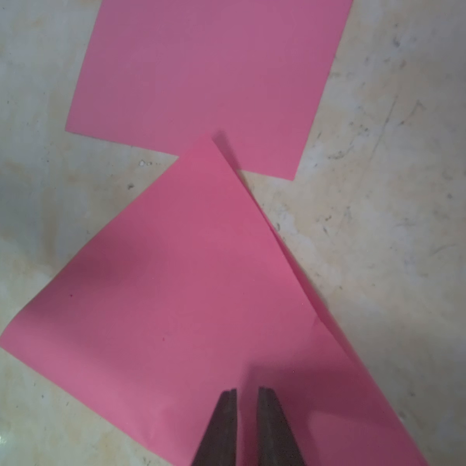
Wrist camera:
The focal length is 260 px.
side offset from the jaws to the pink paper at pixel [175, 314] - left: 1.3 in
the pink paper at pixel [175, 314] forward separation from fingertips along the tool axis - 1.1 in
